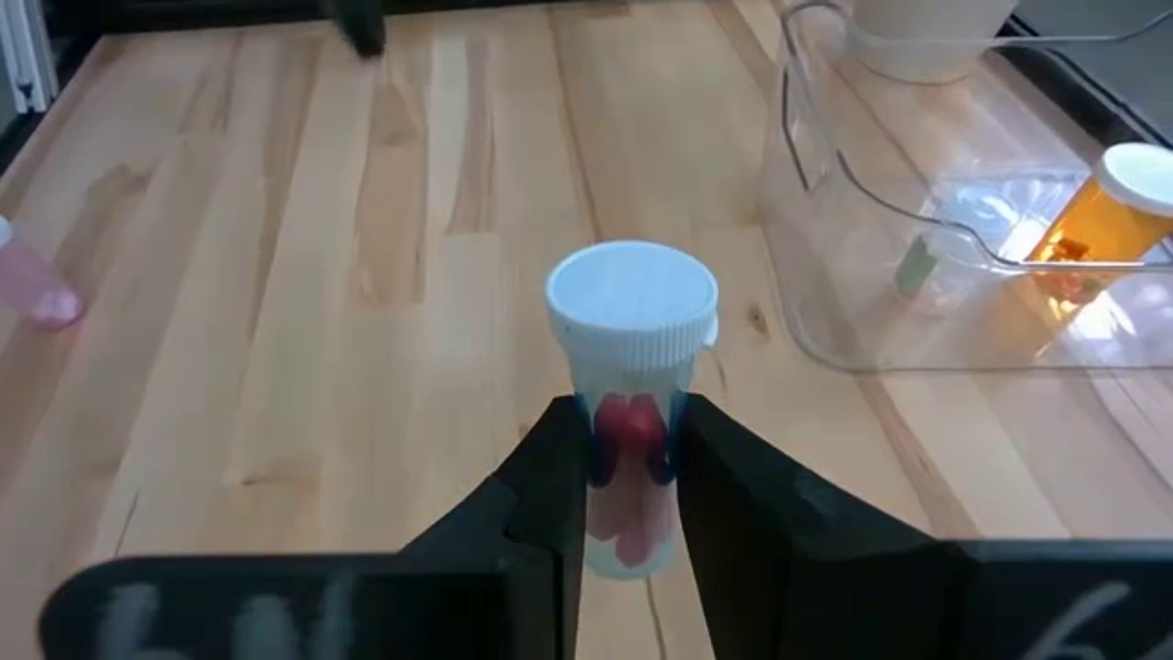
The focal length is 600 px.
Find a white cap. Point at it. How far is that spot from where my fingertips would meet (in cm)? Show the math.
Where the fingertips would meet: at (639, 427), depth ≈ 10.9 cm
White cap: at (629, 286), depth ≈ 8.9 cm
Ahead = object depth - fingertip depth = 8.9 - 10.9 = -2.0 cm
Right of the fingertips ≈ -0.3 cm
Down from the fingertips ≈ -2.4 cm
Distance = √(ahead² + right² + down²) = √((-2.0)² + (-0.3)² + (-2.4)²) = 3.1 cm
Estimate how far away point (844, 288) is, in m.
0.32
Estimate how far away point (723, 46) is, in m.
0.48
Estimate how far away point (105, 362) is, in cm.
29.7
